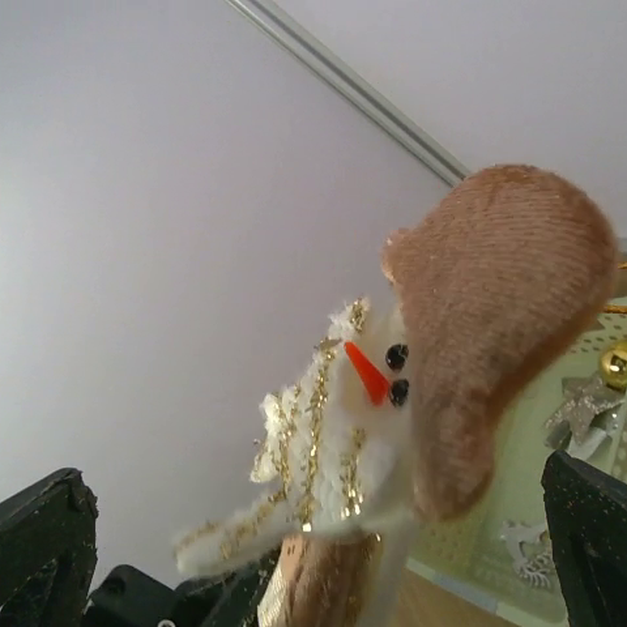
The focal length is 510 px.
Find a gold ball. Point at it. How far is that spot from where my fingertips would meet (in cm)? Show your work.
Where the fingertips would meet: at (319, 491), depth ≈ 9.6 cm
Gold ball: at (618, 359), depth ≈ 49.0 cm
Ahead = object depth - fingertip depth = 49.0 - 9.6 = 39.4 cm
Right of the fingertips ≈ 29.1 cm
Down from the fingertips ≈ 1.0 cm
Straight-line distance = √(ahead² + right² + down²) = √(39.4² + 29.1² + 1.0²) = 49.0 cm
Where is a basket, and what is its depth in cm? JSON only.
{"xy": [464, 555], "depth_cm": 55.4}
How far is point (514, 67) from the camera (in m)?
0.486
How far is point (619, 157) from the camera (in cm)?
51.7
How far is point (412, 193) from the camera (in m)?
0.757
